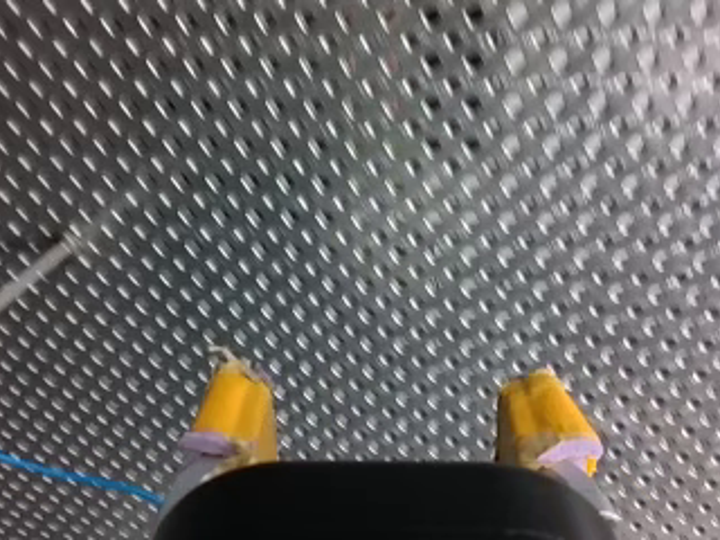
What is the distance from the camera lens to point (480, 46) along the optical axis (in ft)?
1.061

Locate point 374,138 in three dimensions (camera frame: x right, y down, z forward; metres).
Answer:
(0.008, -0.068, 0.352)

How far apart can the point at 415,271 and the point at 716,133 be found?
6.51 inches

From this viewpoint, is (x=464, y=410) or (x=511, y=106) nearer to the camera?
(x=511, y=106)

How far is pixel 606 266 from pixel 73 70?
11.83 inches

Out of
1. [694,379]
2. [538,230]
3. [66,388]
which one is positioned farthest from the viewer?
[66,388]

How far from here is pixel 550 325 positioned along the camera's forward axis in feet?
1.261

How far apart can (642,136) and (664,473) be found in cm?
21.9

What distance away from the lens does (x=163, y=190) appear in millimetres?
387

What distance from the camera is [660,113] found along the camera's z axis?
1.060 feet

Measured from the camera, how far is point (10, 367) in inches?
18.43

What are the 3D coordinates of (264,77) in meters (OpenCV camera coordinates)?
(-0.048, -0.097, 0.348)

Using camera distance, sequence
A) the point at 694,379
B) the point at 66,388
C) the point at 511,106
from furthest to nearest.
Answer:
1. the point at 66,388
2. the point at 694,379
3. the point at 511,106

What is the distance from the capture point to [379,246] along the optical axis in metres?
0.380

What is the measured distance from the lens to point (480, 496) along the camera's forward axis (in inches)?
3.32

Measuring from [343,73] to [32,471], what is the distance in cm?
37.8

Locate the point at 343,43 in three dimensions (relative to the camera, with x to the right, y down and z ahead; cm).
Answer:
(-0.8, -11.0, 33.4)

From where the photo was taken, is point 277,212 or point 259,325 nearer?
point 277,212

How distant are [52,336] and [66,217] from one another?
90 millimetres

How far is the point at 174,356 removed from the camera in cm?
44.0

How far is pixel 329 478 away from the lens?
8.9 cm

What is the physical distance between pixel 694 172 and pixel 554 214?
0.069 metres

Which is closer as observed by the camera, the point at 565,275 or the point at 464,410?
the point at 565,275
